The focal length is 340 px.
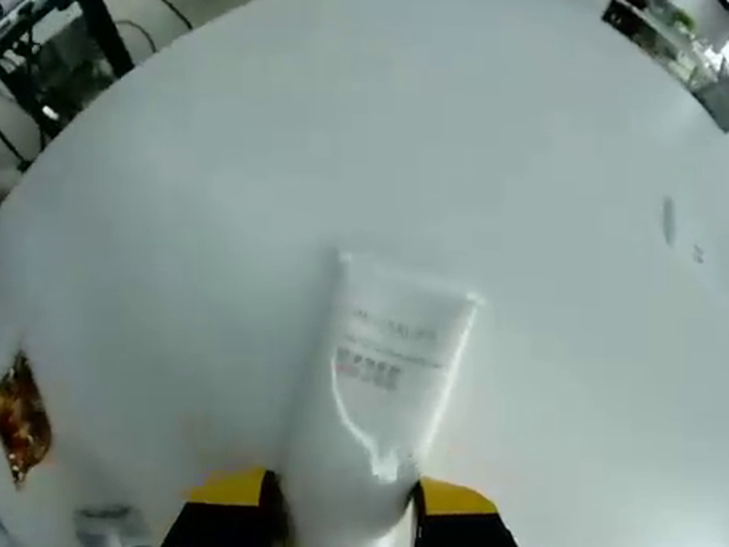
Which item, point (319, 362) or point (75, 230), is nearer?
point (319, 362)

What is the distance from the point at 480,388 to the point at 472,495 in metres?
0.053

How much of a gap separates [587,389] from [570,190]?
0.117 m

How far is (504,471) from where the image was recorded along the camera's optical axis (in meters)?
0.115

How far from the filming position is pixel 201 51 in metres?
0.219

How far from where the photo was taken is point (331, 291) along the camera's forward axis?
5.42 inches

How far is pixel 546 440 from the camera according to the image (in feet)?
0.396

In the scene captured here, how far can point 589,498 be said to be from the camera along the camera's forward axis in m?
0.110

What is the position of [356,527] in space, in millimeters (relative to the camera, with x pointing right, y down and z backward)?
(-1, 76, -81)

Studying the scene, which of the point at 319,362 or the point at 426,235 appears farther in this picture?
the point at 426,235

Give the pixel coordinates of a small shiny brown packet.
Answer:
(21,412)

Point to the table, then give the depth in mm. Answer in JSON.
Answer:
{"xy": [583, 196], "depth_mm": 176}

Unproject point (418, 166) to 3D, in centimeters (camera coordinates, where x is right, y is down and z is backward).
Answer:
(2.9, -5.7, -17.0)

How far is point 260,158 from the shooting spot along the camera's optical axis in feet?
0.548

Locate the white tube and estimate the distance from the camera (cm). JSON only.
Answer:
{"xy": [364, 450], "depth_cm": 9.4}

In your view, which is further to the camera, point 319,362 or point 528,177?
point 528,177

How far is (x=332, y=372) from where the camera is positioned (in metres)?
0.109

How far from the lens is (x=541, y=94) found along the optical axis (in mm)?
217

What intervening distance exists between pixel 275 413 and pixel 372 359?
0.149 ft

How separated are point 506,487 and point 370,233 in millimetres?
127
